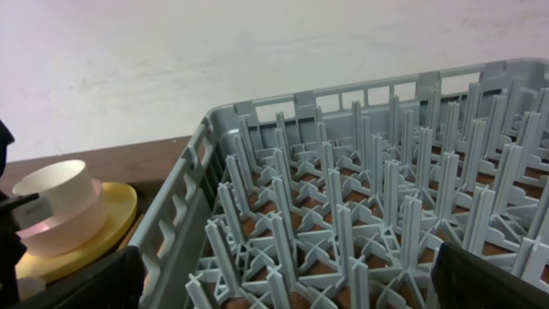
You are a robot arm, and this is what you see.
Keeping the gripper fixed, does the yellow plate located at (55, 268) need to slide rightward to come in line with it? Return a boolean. True
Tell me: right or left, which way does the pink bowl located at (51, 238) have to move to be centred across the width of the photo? right
